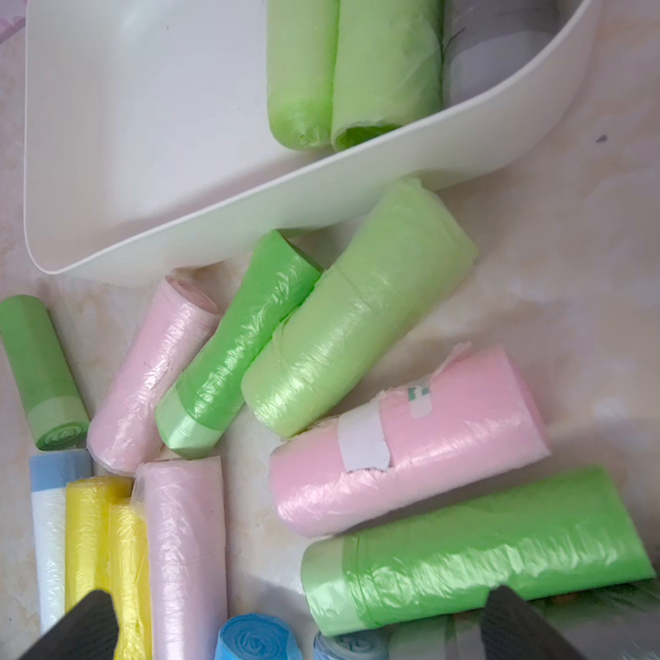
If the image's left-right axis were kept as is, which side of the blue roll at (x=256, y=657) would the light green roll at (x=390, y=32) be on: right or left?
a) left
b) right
b) right

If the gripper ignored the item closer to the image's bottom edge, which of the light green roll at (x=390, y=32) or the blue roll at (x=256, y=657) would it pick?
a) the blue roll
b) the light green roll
b) the light green roll

